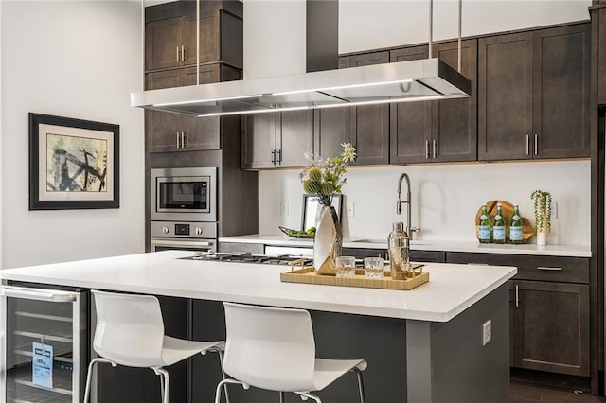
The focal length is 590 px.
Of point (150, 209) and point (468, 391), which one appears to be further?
point (150, 209)

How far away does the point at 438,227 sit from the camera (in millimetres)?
4770

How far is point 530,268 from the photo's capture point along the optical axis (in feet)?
12.8

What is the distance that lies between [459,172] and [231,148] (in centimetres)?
194

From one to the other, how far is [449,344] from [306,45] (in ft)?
5.79

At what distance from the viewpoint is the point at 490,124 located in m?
4.28

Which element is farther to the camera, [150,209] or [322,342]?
[150,209]

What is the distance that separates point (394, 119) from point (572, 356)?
2.08 m

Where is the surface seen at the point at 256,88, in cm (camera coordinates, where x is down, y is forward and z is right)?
(-56, 296, -23)

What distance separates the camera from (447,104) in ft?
14.5

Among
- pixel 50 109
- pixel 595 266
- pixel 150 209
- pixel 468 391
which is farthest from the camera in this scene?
pixel 150 209

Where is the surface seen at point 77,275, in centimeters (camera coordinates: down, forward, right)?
(35, 282, -107)

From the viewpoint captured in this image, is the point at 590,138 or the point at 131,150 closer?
the point at 590,138

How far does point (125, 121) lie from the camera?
17.5 ft

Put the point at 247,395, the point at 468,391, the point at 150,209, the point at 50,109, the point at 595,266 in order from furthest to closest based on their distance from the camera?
the point at 150,209 → the point at 50,109 → the point at 595,266 → the point at 247,395 → the point at 468,391

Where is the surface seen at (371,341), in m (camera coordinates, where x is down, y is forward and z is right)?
(0.61, 2.61, 0.30)

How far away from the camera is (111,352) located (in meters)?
2.47

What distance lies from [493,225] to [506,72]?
3.68ft

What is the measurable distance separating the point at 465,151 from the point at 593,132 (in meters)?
0.87

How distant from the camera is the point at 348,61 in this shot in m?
4.79

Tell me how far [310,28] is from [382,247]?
180 centimetres

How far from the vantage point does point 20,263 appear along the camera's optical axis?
439 centimetres

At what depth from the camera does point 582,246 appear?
421 cm
